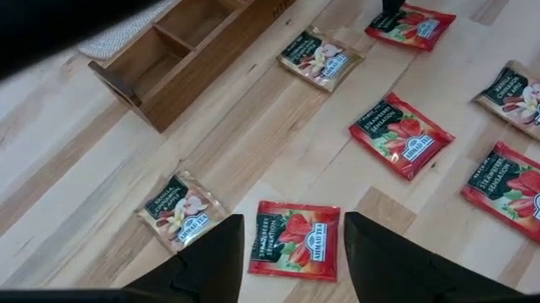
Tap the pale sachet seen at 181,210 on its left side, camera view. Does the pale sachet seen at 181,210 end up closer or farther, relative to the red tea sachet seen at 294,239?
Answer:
closer
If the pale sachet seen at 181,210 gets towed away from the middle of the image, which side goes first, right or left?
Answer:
left
